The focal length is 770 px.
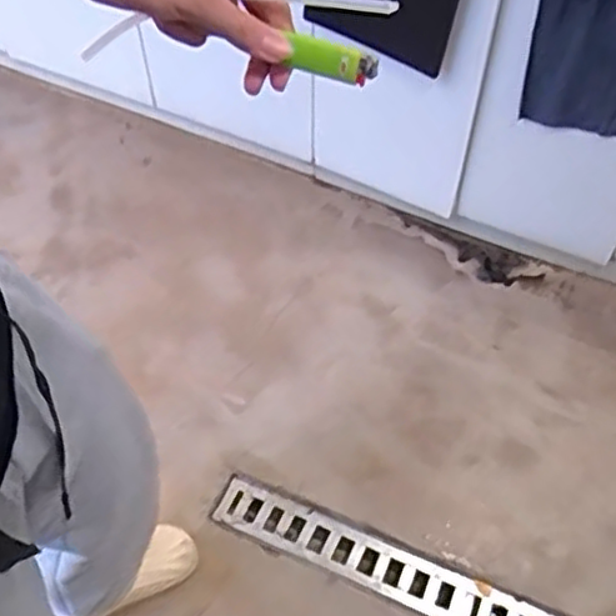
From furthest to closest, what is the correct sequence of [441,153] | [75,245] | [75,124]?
1. [75,124]
2. [75,245]
3. [441,153]

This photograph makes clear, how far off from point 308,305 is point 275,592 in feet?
2.02

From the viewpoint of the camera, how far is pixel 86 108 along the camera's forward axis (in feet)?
6.78

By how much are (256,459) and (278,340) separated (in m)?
0.27

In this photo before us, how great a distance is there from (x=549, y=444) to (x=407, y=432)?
0.927ft

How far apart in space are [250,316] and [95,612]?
0.71 meters

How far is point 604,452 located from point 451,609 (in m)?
0.44

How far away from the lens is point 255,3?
490 millimetres

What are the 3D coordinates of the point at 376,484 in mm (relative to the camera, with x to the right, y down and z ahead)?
(135, 341, 1493)

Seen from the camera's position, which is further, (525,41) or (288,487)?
(288,487)

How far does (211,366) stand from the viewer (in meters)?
1.64

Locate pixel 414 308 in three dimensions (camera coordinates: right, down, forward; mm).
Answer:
(242, 0, 1731)

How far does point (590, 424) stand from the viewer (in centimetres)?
154.1

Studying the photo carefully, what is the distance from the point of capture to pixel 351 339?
167.3 centimetres

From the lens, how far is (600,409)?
5.159 ft

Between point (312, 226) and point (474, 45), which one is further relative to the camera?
point (312, 226)

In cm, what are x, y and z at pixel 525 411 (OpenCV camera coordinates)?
(45.3, 21.6, 157.3)

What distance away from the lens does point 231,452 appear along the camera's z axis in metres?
1.53

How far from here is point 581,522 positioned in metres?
1.43

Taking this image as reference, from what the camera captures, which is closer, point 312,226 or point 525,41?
point 525,41

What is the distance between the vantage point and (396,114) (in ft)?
5.36

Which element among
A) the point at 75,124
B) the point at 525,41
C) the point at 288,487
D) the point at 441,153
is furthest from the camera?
the point at 75,124

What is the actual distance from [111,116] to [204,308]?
0.66 meters
